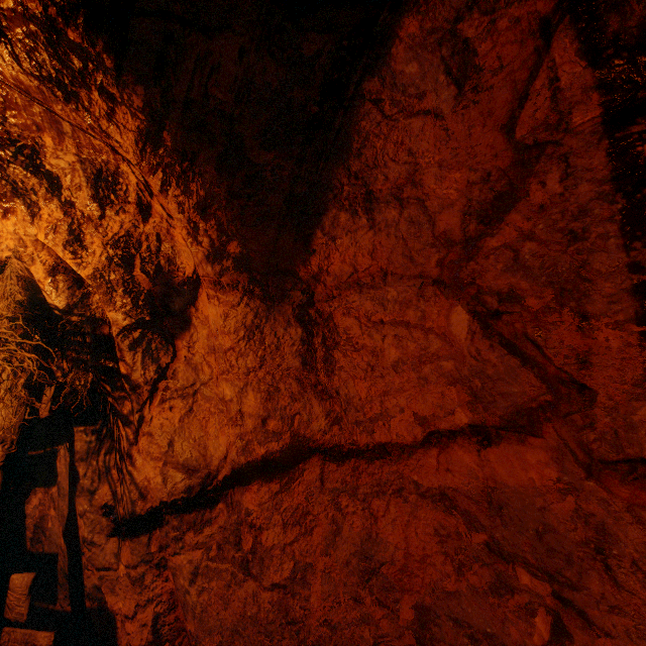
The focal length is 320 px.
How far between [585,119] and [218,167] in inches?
67.8

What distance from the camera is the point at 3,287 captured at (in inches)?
92.2

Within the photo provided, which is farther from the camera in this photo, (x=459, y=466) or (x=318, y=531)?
(x=318, y=531)

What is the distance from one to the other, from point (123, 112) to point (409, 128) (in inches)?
57.6

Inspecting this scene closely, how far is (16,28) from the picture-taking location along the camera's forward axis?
133cm

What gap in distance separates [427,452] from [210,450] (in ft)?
4.45

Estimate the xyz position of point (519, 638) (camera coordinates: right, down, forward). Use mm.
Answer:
(802, 1288, 1319)

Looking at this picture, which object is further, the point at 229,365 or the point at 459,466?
the point at 229,365

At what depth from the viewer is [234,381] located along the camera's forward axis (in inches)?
78.7

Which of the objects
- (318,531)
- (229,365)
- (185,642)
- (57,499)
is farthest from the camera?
(57,499)

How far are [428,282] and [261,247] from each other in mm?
986

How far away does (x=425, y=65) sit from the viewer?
169 centimetres

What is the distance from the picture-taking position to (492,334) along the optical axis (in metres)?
1.46

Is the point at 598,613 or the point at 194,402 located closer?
the point at 598,613

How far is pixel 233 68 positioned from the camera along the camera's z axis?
165cm

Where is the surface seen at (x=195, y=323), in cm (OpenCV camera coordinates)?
(-90, 0, 229)

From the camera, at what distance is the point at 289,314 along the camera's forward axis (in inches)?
77.7

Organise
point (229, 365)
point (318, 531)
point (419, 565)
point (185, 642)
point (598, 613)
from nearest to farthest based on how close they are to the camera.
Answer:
point (598, 613)
point (419, 565)
point (318, 531)
point (229, 365)
point (185, 642)

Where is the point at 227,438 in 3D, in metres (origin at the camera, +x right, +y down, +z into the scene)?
(-0.59, 0.72, 2.01)

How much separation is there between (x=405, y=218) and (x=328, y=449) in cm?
137

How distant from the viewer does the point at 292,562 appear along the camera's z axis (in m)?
1.72

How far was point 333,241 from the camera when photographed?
1.95 m

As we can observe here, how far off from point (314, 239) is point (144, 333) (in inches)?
51.5
